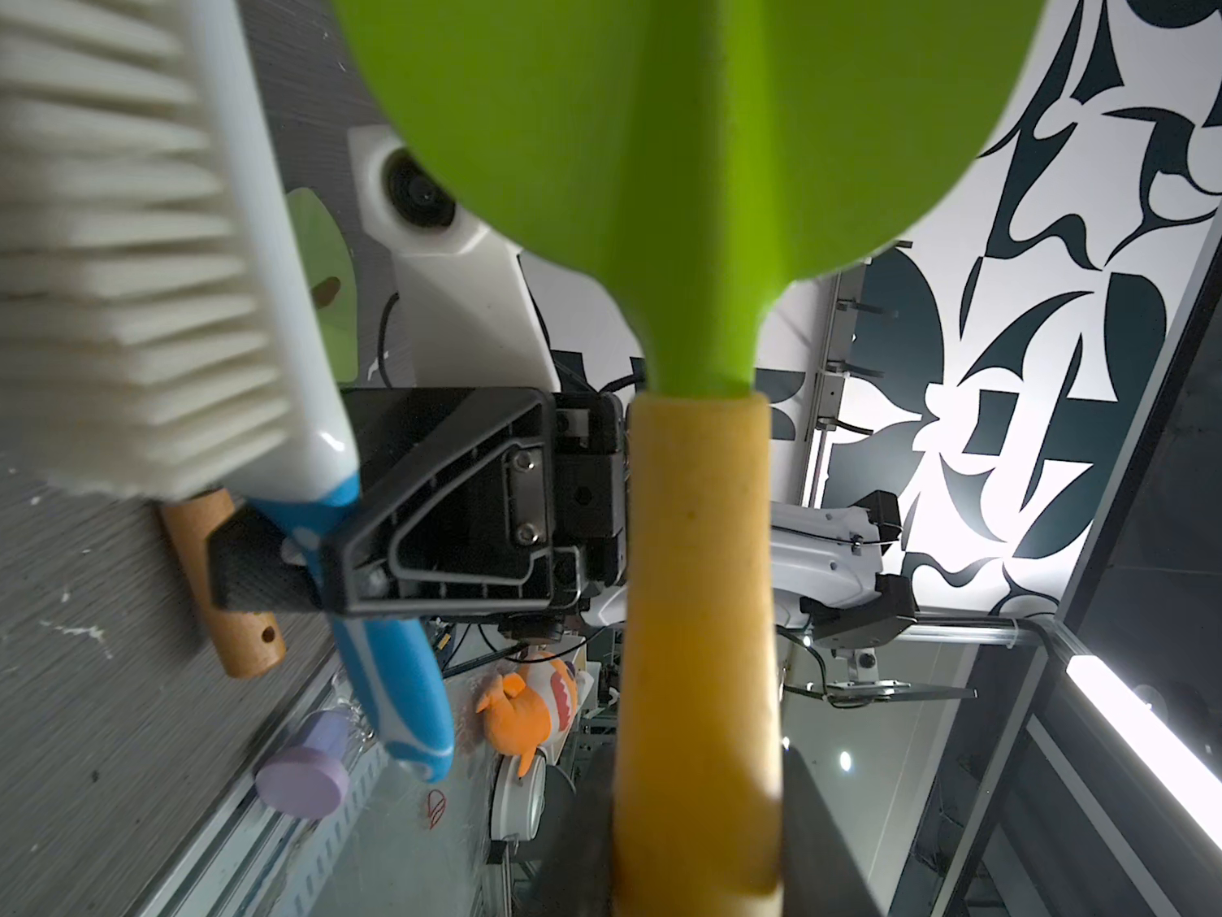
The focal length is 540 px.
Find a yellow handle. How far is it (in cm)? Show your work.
Pixel: (696, 790)
Edge pixels: (622, 684), (777, 684)
Size in pixels = 777 − 622 = 155 px
Real size ≈ 1.9 cm
Depth = focal length × real size ÷ size in pixels = 540 × 1.9 ÷ 155 = 6.6 cm
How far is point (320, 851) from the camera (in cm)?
35.3
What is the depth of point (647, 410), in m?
0.061
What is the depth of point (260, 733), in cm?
29.2
